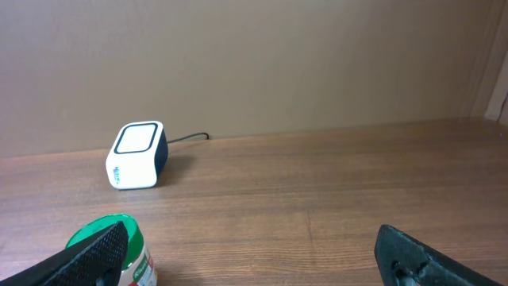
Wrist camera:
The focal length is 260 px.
If this image were displayed mirrored, would the scanner at (136, 155) show up on the left or right half?
Right.
Which would a lidar pulse from the camera bounce back from later: the scanner at (136, 155) or the jar at (145, 268)?
The scanner.
Is it false that the jar at (145, 268) sits right of the photo's centre?
Yes.
